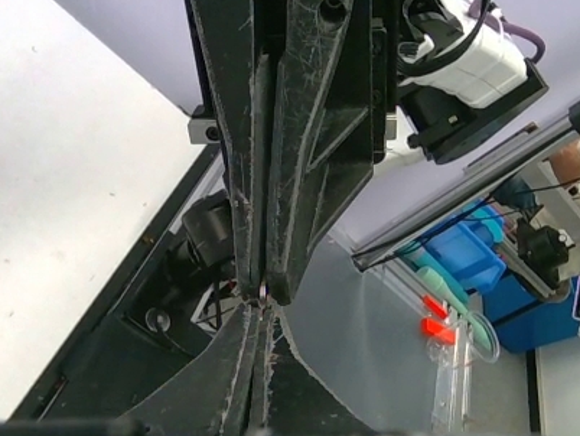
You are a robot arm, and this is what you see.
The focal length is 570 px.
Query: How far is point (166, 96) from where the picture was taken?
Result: 89.2 centimetres
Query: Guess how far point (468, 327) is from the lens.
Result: 105.0 centimetres
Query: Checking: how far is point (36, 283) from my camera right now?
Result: 56.5 centimetres
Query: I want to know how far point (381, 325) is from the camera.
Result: 90.5 centimetres
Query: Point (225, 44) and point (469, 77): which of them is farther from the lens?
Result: point (469, 77)
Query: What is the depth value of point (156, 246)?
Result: 68.5 centimetres
